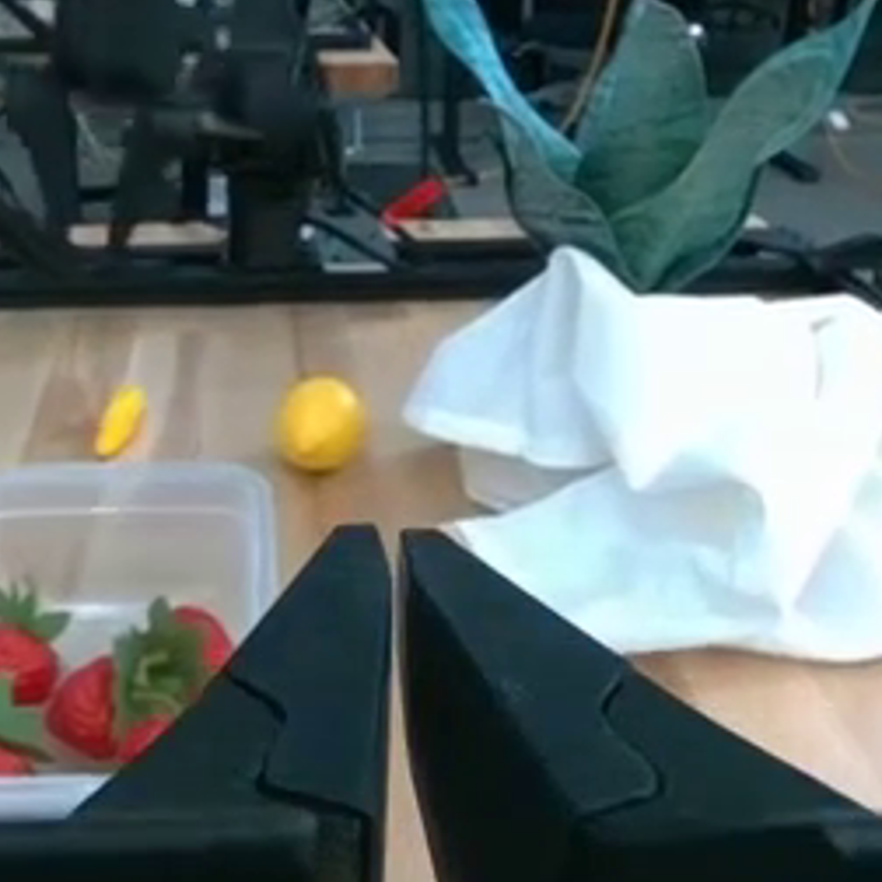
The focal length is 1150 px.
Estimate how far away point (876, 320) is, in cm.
43.8
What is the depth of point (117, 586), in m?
0.431
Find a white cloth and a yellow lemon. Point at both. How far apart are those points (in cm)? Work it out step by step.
White cloth: pixel (691, 435), depth ~ 41.2 cm
Yellow lemon: pixel (320, 418), depth ~ 51.6 cm
Difference in the image plane ~ 13.3 cm
Depth difference = 51.6 - 41.2 = 10.4 cm
Straight-line distance = sqrt(difference in the image plane**2 + depth difference**2) = sqrt(13.3**2 + 10.4**2) = 16.9 cm
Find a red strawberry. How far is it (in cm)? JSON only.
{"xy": [78, 719], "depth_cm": 33.1}
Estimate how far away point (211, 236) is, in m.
0.787
